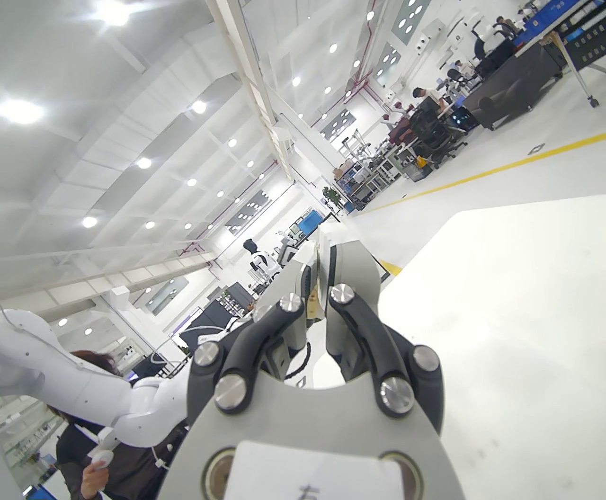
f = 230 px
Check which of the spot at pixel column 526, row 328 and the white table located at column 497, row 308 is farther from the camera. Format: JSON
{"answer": "white table located at column 497, row 308"}
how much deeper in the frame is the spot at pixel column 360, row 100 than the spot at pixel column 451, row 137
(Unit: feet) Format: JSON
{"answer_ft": 8.4}
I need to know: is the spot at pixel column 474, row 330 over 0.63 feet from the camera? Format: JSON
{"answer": true}
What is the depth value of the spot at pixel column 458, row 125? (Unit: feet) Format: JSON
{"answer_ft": 13.5}
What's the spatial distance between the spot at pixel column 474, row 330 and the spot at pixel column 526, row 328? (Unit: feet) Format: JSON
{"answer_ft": 0.2}
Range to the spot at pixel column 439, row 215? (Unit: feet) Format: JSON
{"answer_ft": 8.3}
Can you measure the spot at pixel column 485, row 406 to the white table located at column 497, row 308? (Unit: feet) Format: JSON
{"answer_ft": 0.5}
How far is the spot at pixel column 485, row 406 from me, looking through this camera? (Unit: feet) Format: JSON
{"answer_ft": 0.7}
